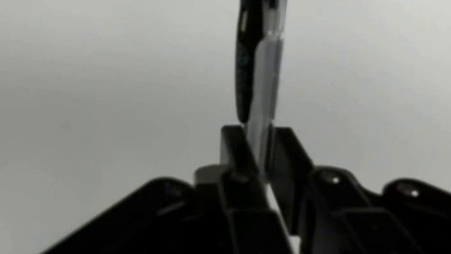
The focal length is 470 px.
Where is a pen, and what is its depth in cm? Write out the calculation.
Position in the image: (263, 4)
Edge pixels: (235, 55), (280, 59)
Size in pixels = √((280 − 235)² + (59 − 55)²) = 45 px
True size ≈ 1.5 cm
Distance from the camera = focal length × true size / size in pixels = 470 × 1.5 / 45 = 15.7 cm
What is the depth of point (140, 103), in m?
0.406
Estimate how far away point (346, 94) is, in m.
0.424
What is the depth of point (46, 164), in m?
0.399
